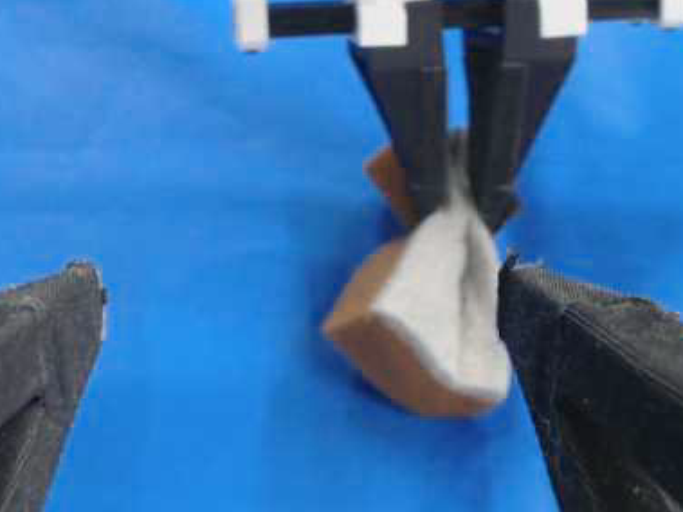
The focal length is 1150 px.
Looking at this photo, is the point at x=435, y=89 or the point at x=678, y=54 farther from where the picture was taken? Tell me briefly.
The point at x=678, y=54 is farther.

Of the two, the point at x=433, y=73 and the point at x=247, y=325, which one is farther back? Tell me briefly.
Looks like the point at x=247, y=325.

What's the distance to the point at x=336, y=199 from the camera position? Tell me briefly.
Maybe 42.3cm.

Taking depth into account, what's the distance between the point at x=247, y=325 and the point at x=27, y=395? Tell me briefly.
Close to 25.6cm.

